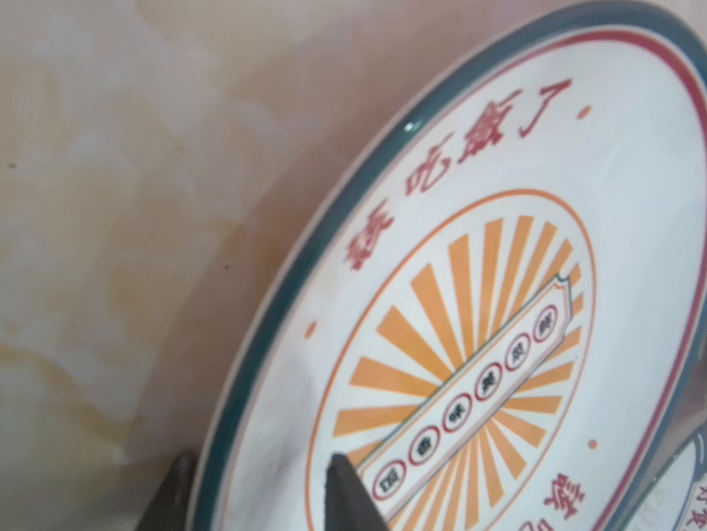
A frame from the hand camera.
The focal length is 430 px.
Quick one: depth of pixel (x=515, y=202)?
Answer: 0.127 meters
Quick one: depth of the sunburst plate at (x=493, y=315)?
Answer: 0.139 meters
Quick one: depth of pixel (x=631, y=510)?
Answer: 0.228 meters
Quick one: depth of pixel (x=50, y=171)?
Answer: 0.057 meters
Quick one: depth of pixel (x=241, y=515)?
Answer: 0.089 meters
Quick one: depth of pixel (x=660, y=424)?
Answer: 0.202 meters
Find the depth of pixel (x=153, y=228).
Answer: 0.069 meters
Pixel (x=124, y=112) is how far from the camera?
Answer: 0.061 meters
